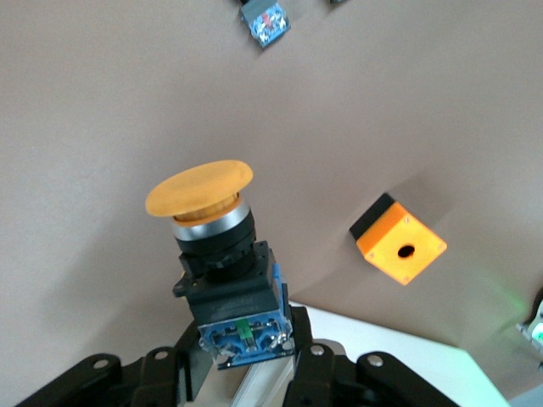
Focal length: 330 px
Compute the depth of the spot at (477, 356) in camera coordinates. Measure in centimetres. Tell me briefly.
The spot at (477, 356) appears at a camera distance of 60.4 centimetres.
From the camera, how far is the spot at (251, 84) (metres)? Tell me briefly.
Along the camera's viewing axis, the spot at (251, 84) is 0.350 metres out.
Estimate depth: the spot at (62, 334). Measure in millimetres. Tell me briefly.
From the lens, the spot at (62, 334) is about 480 millimetres away.
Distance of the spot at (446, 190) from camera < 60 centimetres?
yes
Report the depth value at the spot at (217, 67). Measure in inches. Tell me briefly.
From where the picture was taken, the spot at (217, 67) is about 13.4 inches away.
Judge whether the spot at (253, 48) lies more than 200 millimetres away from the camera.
yes
